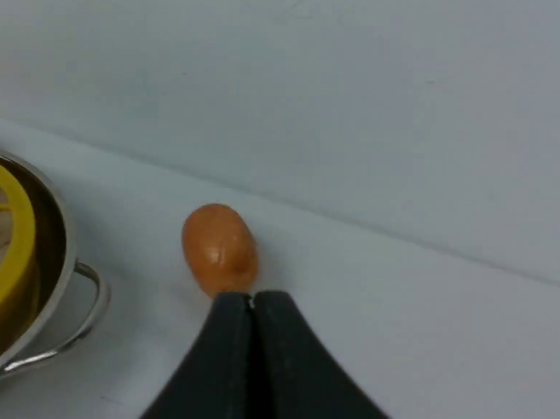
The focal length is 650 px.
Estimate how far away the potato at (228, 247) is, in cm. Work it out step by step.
Actual span ≈ 5.8 cm
Edges: (184, 255), (254, 243)
Apparent span = √((254 - 184)² + (255 - 243)²) = 71 px
Depth = focal length × actual span / apparent span = 650 × 5.8 / 71 = 53.1 cm
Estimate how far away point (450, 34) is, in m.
0.51
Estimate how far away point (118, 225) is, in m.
0.61
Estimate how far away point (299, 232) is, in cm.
63.0
